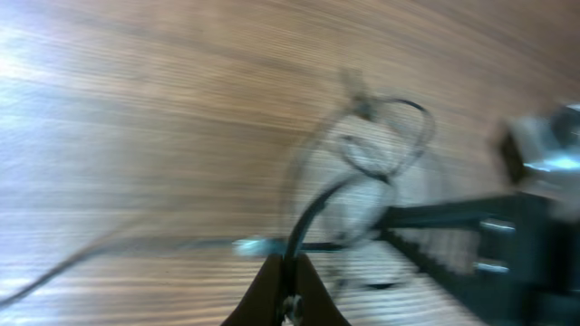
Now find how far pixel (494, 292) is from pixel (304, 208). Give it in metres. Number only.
0.170
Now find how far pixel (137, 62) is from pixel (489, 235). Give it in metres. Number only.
0.254
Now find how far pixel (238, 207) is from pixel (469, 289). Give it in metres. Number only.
0.179
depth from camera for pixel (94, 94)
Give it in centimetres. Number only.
21.2
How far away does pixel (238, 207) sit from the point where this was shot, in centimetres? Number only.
26.0
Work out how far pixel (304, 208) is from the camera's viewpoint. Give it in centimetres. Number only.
28.5
